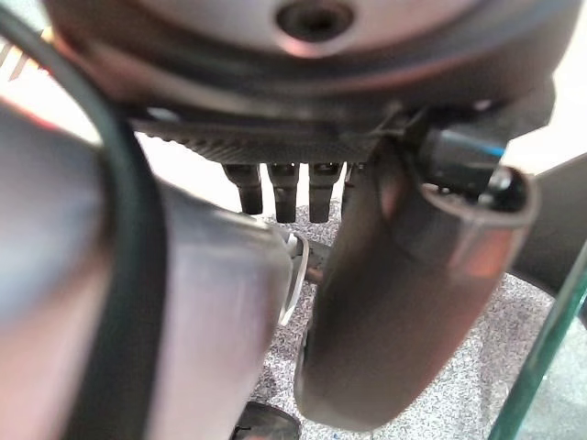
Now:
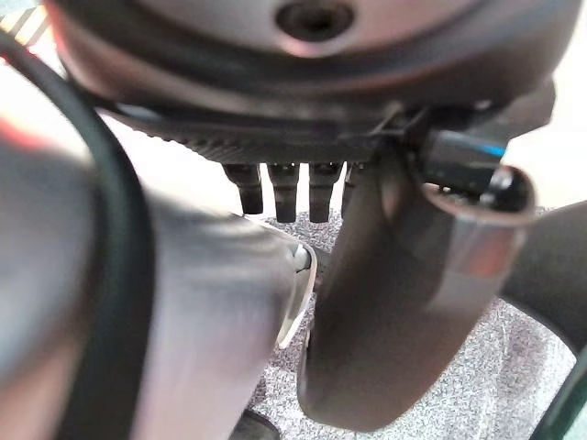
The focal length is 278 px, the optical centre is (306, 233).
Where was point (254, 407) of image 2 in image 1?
[272, 402]
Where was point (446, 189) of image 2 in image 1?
on the gripper
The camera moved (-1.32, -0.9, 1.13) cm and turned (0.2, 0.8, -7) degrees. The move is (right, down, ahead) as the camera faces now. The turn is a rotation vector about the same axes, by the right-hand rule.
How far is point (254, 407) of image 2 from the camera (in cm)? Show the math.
Match in image 1: (272, 402)
Lens distortion: small
Corrected for the turn = (272, 402) rotated by (-0.2, -0.8, 7) degrees = (247, 398)
Shift in y = 398 − 407 = -9 px, too small to triangulate
Estimated depth ≈ 47.6 cm
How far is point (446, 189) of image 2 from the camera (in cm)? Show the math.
Match in image 1: it moves with the camera, so can't triangulate
Estimated depth ≈ 6.2 cm
